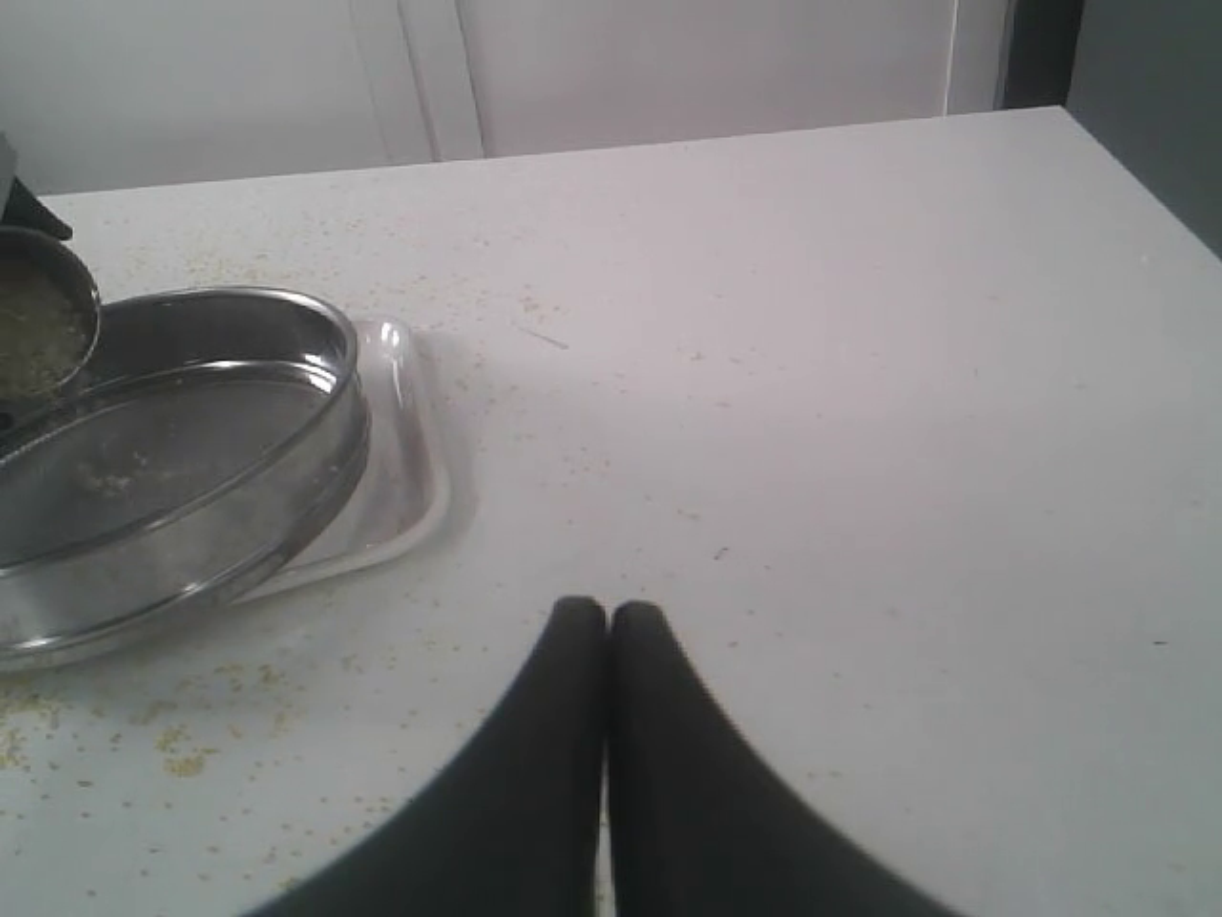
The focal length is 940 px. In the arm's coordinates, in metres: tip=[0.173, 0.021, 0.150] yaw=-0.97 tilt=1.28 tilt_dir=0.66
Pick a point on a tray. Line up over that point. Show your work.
Tray: pixel (396, 507)
Spot straight below the gripper: below the image
Gap right in the image ~ -0.112 m
Gap up in the image ~ 0.215 m
Image right, in the arm's axes = (cos(yaw), sin(yaw)) = (cos(-0.97), sin(-0.97)) = (0.565, -0.825)
Image up, in the arm's axes = (-sin(yaw), cos(yaw)) = (0.825, 0.565)
Move = gap right * image right + gap up * image up = -0.112 * (0.565, -0.825) + 0.215 * (0.825, 0.565) = (0.114, 0.214) m
Target = tip + move = (0.173, 0.021) + (0.114, 0.214) = (0.287, 0.235) m
Length of the move = sqrt(0.114**2 + 0.214**2) = 0.242 m
Lined up to begin with (within 0.02 m)? 0.242 >= 0.02, so no
